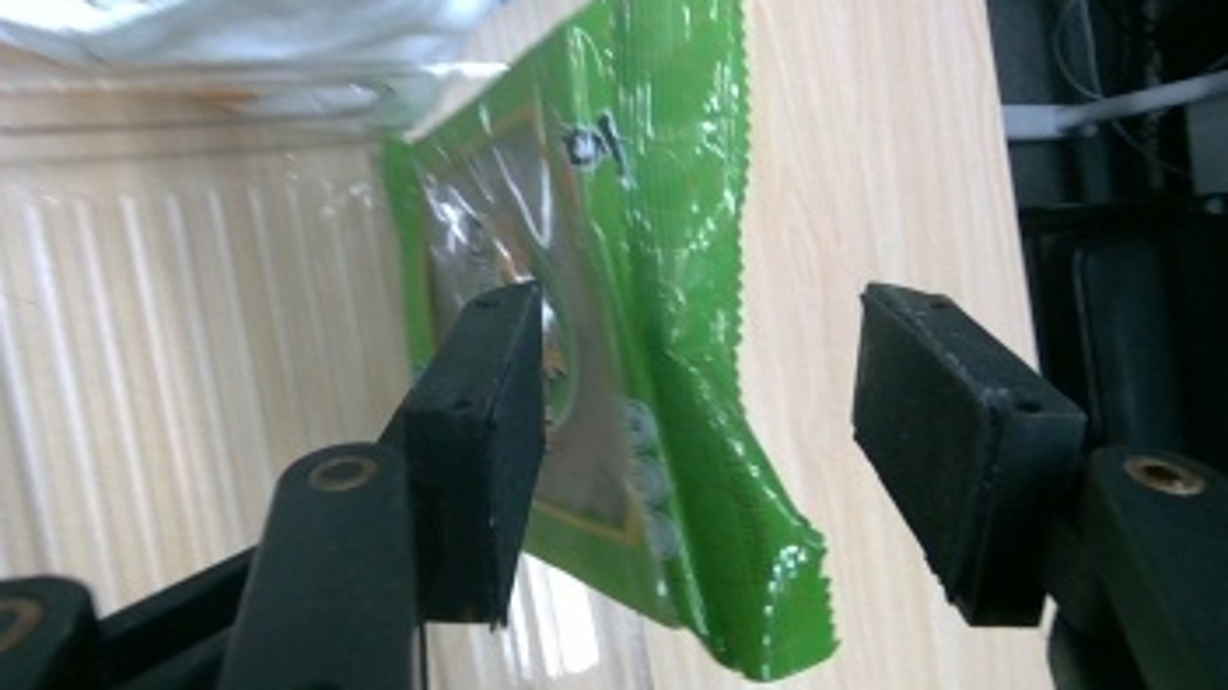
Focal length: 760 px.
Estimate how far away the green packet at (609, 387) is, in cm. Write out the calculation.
Physical size ≈ 10.6 cm
Opposite edges: (556, 26), (643, 615)
Size in pixels = √((643 − 556)² + (615 − 26)²) = 595 px
Distance from the camera = focal length × physical size ÷ size in pixels = 760 × 10.6 ÷ 595 = 13.5 cm
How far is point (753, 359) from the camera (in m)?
0.319
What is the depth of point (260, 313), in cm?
22.1
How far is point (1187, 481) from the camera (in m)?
0.065
